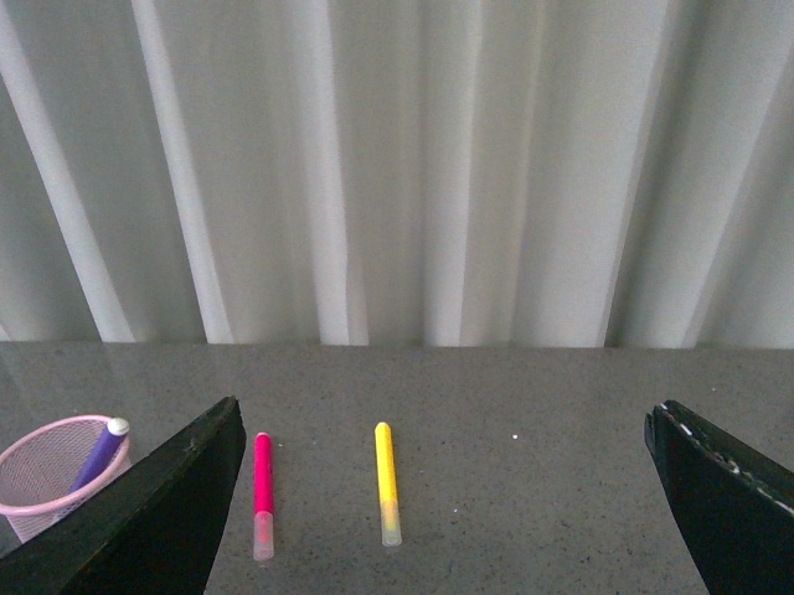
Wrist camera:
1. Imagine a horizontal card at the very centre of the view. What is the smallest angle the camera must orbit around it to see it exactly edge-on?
27°
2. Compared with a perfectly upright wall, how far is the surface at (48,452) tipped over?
20°
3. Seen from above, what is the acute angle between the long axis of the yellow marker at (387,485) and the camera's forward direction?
4°
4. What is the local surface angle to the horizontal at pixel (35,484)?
66°
